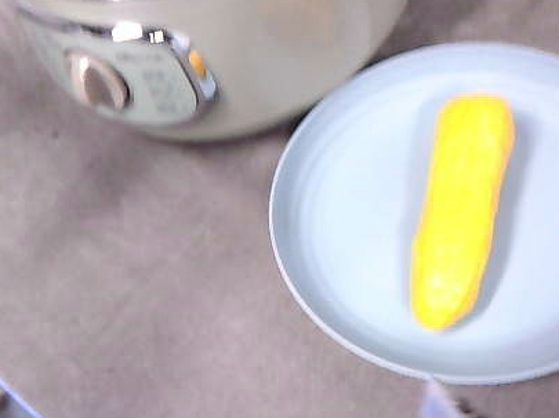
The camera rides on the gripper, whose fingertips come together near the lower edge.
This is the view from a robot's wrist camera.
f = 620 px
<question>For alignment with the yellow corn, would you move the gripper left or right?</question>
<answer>right</answer>
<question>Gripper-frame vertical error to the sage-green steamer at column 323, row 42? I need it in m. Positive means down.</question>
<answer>-0.074</answer>
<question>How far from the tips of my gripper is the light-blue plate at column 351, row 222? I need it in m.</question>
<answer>0.246</answer>
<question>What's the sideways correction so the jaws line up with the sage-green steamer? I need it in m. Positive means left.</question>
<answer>-0.055</answer>
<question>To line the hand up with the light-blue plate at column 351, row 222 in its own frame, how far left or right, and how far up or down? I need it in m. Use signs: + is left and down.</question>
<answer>[-0.074, 0.023]</answer>
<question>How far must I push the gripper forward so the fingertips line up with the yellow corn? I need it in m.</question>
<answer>0.192</answer>
